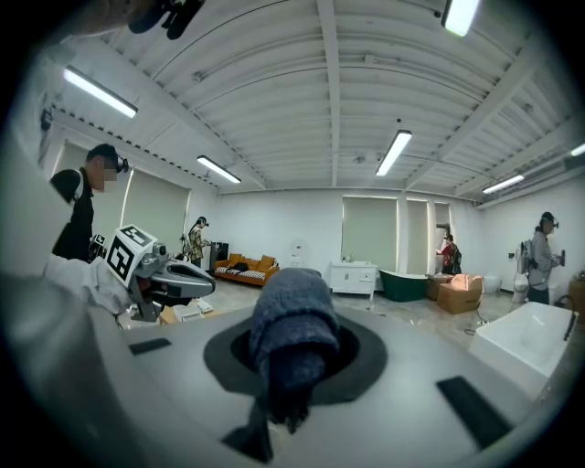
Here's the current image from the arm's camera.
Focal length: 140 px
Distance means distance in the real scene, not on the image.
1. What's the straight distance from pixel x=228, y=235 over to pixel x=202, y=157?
approx. 2.62m
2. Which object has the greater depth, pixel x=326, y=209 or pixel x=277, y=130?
pixel x=326, y=209
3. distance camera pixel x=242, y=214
approx. 3.97m
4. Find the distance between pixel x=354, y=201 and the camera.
approx. 3.44m
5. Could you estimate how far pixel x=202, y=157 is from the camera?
approx. 1.82m
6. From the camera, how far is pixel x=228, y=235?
approx. 4.02m
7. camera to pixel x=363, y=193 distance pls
approx. 3.35m
